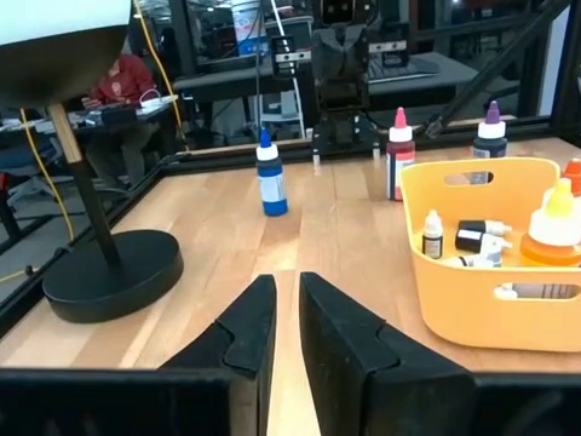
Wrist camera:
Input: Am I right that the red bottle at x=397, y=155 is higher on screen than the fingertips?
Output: Yes
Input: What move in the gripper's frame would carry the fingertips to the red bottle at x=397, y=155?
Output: 0.172 m to the right, 0.036 m down and 0.403 m forward
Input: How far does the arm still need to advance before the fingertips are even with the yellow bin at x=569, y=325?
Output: About 0.127 m
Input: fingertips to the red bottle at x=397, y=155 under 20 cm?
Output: No
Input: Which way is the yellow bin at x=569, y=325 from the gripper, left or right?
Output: Right
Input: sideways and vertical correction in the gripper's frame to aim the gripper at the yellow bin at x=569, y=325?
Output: 0.203 m to the right and 0.100 m down
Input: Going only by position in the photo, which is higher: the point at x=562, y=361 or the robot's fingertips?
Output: The robot's fingertips
